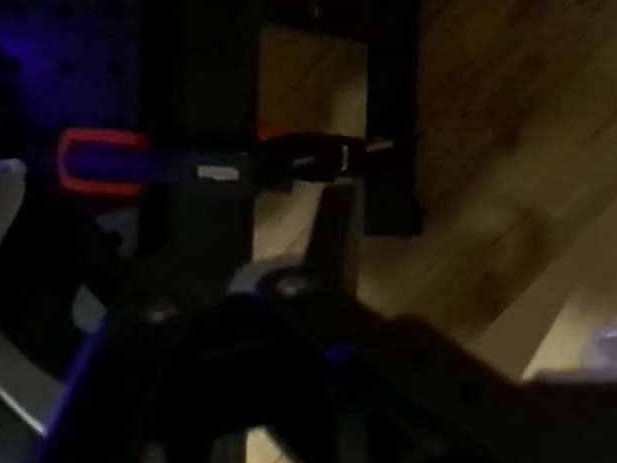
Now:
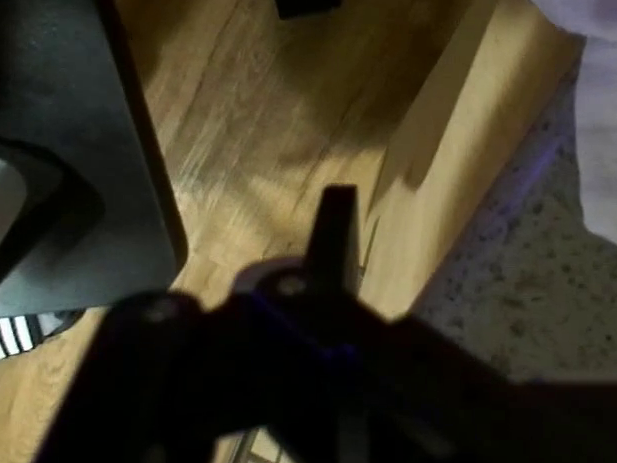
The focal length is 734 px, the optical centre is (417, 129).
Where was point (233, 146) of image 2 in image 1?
hidden
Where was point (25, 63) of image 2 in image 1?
hidden
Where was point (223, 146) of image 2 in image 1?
hidden
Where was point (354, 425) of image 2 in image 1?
on the gripper
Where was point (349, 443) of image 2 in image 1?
on the gripper
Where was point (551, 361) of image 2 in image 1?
out of view
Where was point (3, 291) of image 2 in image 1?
out of view
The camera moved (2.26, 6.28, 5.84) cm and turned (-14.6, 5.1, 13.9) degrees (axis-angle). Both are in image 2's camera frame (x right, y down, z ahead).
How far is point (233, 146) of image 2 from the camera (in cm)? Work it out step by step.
In image 1: hidden, so can't triangulate
Depth by eye ≈ 120.0 cm
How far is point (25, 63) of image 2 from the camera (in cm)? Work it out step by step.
In image 1: hidden, so can't triangulate
Depth by eye ≈ 30.0 cm
